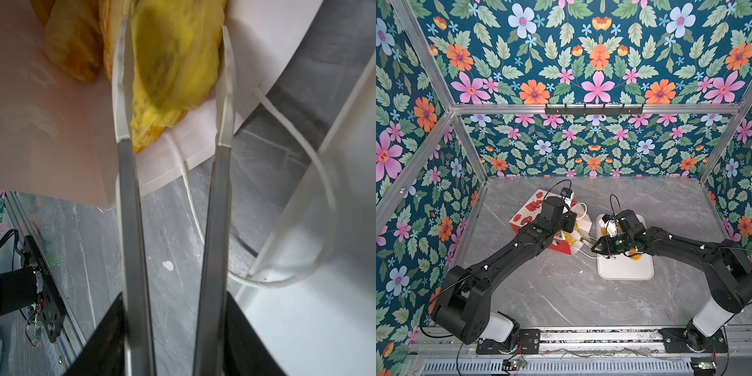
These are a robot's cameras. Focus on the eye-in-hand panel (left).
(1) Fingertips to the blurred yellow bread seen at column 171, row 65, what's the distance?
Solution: That's about 12.4 cm.
